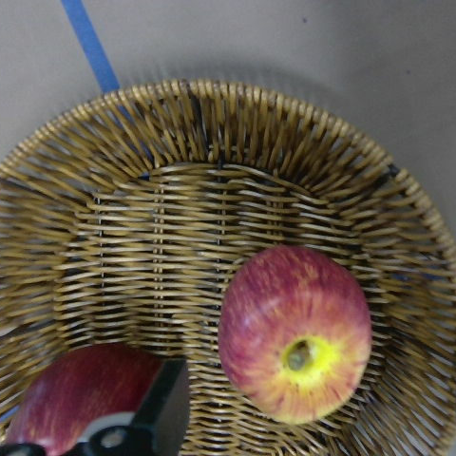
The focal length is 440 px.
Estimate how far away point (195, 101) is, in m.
0.19
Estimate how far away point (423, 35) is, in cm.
21.3
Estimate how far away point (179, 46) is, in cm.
22.1
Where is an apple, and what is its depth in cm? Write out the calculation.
Location: (294, 328)
Opposite edges: (250, 399), (339, 265)
Size in the image = √((339 − 250)² + (399 − 265)²) = 161 px
True size ≈ 7.2 cm
Distance = focal length × true size / size in the image = 440 × 7.2 / 161 = 19.7 cm
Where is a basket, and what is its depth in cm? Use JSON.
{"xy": [117, 222], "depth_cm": 23.9}
